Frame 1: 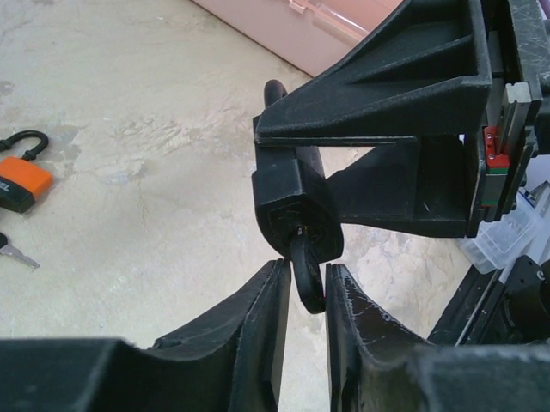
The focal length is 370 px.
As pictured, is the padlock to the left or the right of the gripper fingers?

left

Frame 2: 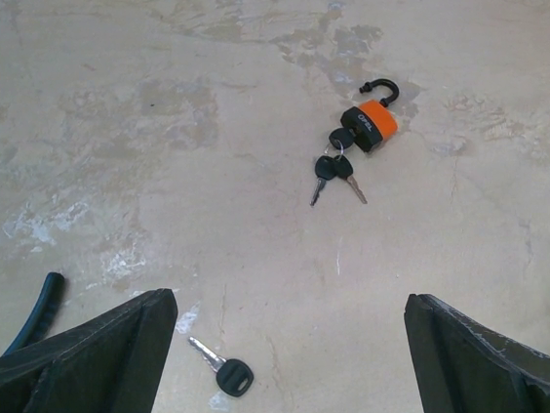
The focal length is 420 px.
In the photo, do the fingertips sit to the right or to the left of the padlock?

left

